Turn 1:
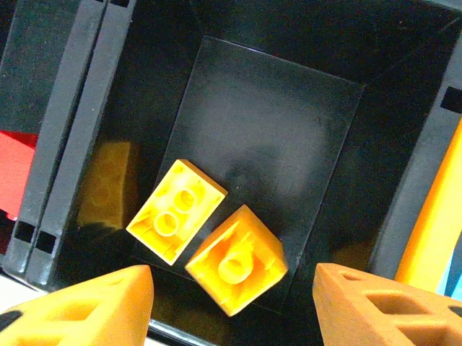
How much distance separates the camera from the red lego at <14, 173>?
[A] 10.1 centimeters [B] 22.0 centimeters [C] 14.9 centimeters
[C]
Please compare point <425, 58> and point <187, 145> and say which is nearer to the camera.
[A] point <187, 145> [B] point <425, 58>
[B]
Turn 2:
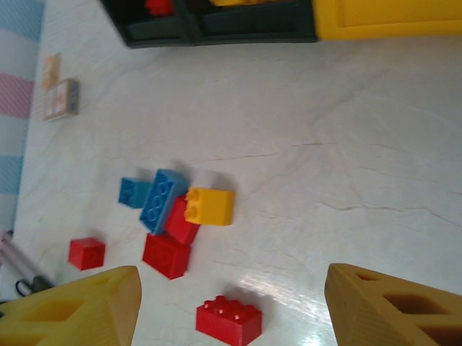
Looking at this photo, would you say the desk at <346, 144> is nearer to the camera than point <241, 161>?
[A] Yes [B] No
[A]
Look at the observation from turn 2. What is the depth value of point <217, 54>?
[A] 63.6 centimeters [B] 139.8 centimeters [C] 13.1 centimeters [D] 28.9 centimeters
[D]
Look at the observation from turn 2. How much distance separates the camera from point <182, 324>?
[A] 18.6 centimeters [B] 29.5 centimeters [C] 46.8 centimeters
[B]
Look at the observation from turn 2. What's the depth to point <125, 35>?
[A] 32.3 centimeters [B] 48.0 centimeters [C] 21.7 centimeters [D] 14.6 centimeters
[A]
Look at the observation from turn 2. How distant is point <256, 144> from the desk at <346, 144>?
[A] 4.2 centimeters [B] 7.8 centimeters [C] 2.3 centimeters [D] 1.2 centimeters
[B]
